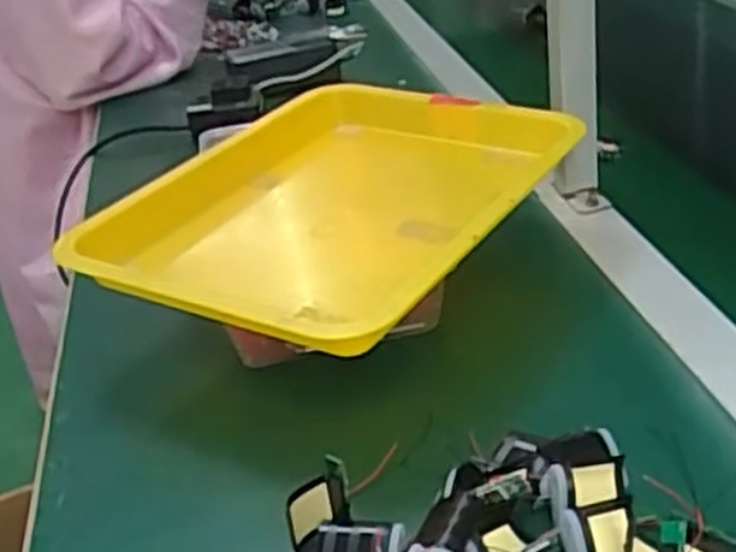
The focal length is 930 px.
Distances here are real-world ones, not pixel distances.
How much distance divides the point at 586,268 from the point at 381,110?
0.776 ft

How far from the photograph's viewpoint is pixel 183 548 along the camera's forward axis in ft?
1.646

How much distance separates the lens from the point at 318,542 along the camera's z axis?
469 mm

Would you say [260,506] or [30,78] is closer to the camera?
[260,506]

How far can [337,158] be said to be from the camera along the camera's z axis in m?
0.768

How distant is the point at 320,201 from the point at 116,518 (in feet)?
0.891

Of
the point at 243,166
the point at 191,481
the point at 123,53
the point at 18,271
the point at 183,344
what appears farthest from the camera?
the point at 18,271

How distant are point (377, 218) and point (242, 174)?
0.125 metres

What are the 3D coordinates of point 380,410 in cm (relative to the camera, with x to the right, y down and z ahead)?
(0.8, 8.6, 59.3)

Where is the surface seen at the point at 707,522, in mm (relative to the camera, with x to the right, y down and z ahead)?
(167, 121, 445)

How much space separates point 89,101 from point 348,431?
73.5 centimetres

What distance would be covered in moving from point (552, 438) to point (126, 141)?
2.132 ft

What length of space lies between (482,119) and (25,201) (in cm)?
71.9

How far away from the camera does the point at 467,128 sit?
75.8cm

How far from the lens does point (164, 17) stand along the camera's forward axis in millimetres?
1172

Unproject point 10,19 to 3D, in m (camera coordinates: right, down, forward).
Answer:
(-0.410, -0.295, 1.117)

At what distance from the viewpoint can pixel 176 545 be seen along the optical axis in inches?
19.82

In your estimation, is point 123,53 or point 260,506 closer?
point 260,506

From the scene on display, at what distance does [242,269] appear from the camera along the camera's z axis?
24.05 inches

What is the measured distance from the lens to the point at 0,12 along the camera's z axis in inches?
44.00

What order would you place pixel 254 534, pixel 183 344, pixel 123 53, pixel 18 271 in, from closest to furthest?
pixel 254 534
pixel 183 344
pixel 123 53
pixel 18 271

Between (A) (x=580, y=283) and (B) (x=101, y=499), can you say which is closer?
(B) (x=101, y=499)

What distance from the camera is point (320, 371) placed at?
629 mm
